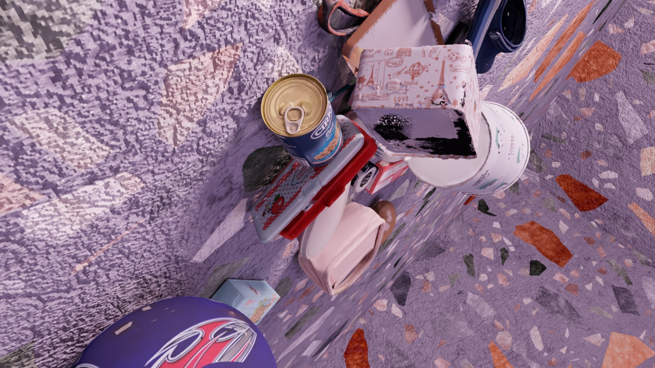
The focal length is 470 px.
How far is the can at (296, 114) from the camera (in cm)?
55.8
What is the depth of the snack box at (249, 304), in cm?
86.1
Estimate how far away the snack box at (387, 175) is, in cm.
106.0
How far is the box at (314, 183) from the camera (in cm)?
65.4
